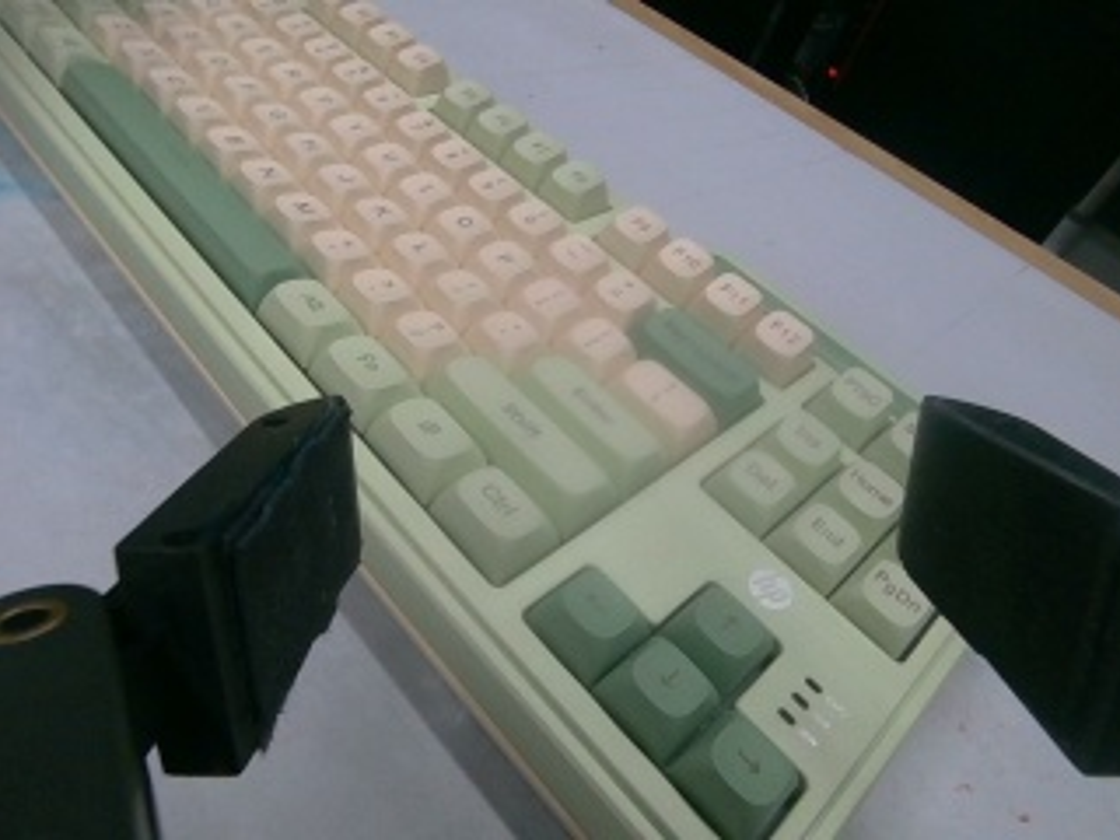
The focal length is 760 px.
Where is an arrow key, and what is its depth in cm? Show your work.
Location: (663, 677)
Opposite edges: (627, 663), (696, 733)
Size in the image = √((696 - 627)² + (733 - 663)²) = 98 px
Physical size ≈ 1.7 cm
Depth = focal length × physical size / size in the image = 760 × 1.7 / 98 = 13.2 cm
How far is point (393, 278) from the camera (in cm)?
19.7
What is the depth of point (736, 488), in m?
0.177
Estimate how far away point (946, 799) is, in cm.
17.0
